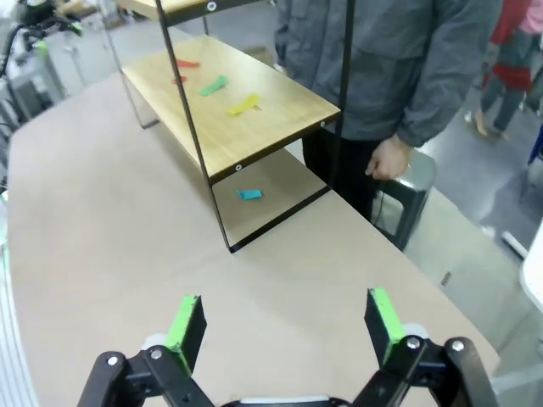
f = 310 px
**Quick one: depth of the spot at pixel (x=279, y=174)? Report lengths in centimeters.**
About 54.0 centimeters

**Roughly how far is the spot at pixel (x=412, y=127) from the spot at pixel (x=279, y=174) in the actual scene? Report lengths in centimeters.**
About 27.8 centimeters

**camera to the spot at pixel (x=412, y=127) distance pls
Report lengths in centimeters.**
About 53.6 centimeters

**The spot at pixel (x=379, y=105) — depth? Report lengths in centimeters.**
About 54.6 centimeters

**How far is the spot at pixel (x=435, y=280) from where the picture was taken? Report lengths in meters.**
About 1.157 meters

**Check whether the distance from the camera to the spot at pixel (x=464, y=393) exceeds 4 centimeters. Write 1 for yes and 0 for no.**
1

